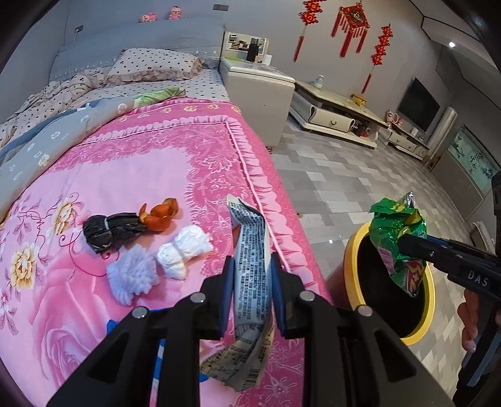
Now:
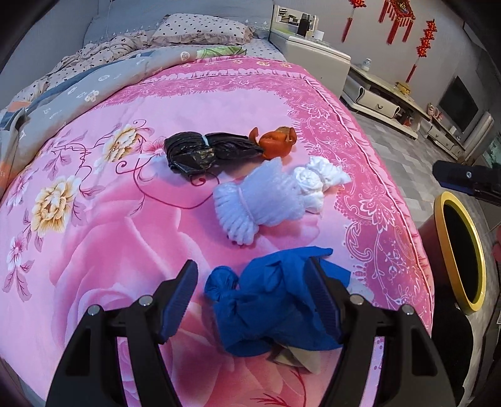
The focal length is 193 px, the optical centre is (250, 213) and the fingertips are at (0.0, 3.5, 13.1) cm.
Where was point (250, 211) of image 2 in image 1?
[123, 285]
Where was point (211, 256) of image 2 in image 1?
[111, 311]
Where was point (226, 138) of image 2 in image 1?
[119, 221]
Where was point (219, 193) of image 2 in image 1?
[108, 270]
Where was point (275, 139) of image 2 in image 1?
[156, 215]
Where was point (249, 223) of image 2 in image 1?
[124, 293]
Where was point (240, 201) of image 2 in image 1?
[117, 278]
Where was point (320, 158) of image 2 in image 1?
[191, 228]
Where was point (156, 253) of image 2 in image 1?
[82, 308]
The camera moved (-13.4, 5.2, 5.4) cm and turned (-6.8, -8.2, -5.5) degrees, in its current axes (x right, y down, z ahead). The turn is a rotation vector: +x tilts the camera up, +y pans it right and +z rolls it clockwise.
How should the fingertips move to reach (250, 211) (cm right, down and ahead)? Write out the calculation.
In image 1: (123, 285)
Lens distortion: too large to triangulate
Estimated depth ≈ 16.1 cm
Right of the camera = (x - centre x) · depth / focal length = (250 - 250) · 16.1 / 193 = 0.0 cm
Down from the camera = (y - centre y) · depth / focal length = (211 - 213) · 16.1 / 193 = -0.2 cm
From the fingertips = (right, down, depth) - fingertips = (0.0, -0.2, 16.1) - (0.0, 3.5, 13.1) = (0.0, -3.7, 3.0) cm
Between the fingers? no
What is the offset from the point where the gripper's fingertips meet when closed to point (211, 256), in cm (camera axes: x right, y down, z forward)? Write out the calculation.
In image 1: (111, 311)
Lens distortion: too large to triangulate
Estimated depth ≈ 16.7 cm
Right of the camera = (x - centre x) · depth / focal length = (211 - 250) · 16.7 / 193 = -3.4 cm
Down from the camera = (y - centre y) · depth / focal length = (256 - 213) · 16.7 / 193 = 3.7 cm
From the fingertips = (right, down, depth) - fingertips = (-3.4, 3.7, 16.7) - (0.0, 3.5, 13.1) = (-3.4, 0.2, 3.6) cm
Between the fingers? no
